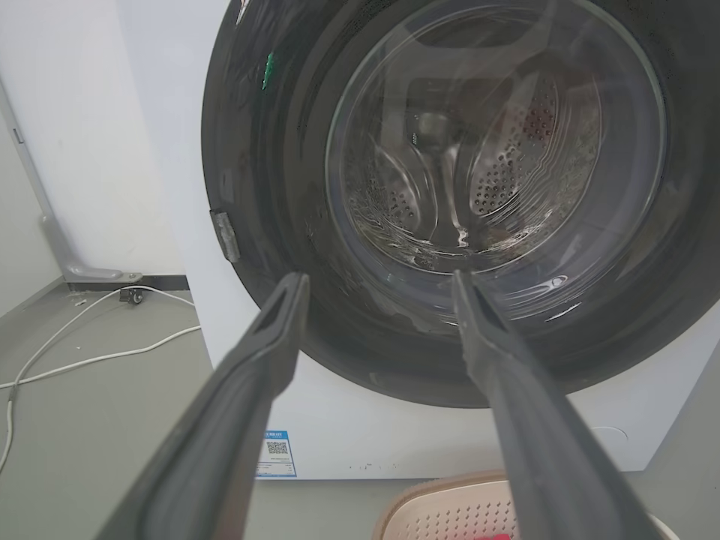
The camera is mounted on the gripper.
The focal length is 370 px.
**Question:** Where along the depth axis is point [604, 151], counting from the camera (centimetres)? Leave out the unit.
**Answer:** 34

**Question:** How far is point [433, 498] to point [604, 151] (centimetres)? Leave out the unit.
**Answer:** 43

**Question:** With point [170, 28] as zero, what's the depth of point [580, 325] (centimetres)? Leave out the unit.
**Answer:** 8

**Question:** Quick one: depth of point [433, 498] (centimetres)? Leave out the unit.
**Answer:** 43

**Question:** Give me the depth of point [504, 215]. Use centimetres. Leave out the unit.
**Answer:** 40

